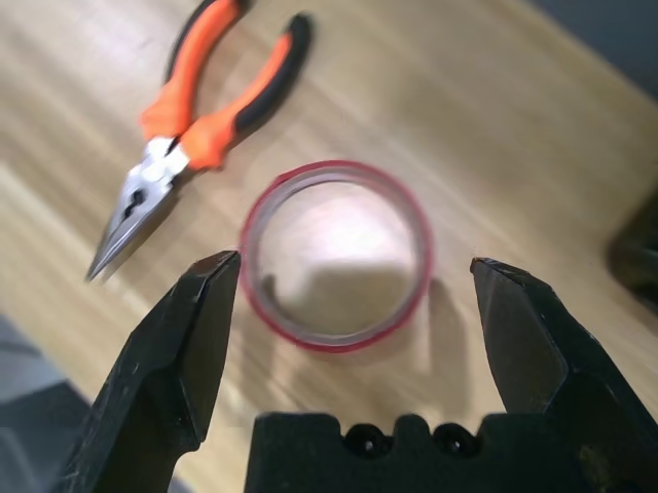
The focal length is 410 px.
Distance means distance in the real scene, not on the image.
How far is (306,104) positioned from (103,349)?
0.515 ft

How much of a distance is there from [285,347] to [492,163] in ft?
0.433

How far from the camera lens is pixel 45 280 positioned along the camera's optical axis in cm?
20.2

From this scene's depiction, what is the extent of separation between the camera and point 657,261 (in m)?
0.159

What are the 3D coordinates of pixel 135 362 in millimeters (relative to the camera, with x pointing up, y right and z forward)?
(-23, -35, 77)

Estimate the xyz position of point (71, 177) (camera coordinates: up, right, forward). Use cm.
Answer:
(3.4, -12.9, 20.8)

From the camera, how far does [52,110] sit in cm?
21.3

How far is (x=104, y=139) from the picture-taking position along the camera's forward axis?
209mm

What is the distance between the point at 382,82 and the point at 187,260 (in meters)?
0.130

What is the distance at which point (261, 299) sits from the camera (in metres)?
0.195

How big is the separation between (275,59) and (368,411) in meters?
0.171

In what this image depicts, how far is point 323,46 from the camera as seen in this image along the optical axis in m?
0.206

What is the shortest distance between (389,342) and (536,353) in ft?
0.345

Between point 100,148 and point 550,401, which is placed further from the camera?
point 100,148

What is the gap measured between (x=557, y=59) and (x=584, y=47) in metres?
0.013

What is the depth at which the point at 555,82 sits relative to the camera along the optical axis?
19.5cm

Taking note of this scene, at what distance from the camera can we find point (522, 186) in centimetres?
19.2

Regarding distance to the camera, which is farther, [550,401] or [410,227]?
[410,227]

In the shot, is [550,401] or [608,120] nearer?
[550,401]

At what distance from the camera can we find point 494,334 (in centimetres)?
11.1

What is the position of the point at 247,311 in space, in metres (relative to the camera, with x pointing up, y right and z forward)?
(-0.033, -0.036, 0.195)
